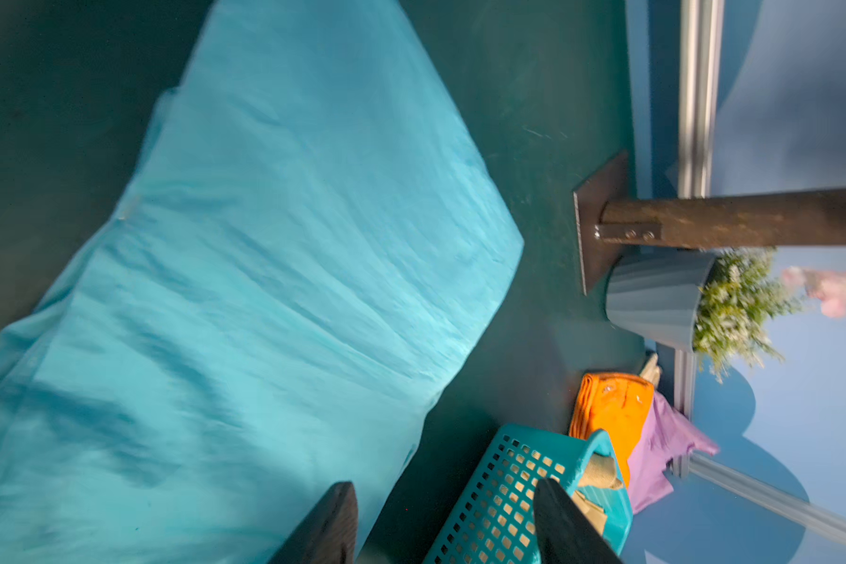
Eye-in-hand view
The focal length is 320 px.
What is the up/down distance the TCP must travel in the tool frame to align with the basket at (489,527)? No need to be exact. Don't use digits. down twenty-two centimetres
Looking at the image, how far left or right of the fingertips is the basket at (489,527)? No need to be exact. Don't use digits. right four centimetres
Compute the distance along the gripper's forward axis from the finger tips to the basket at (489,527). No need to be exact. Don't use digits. eleven centimetres
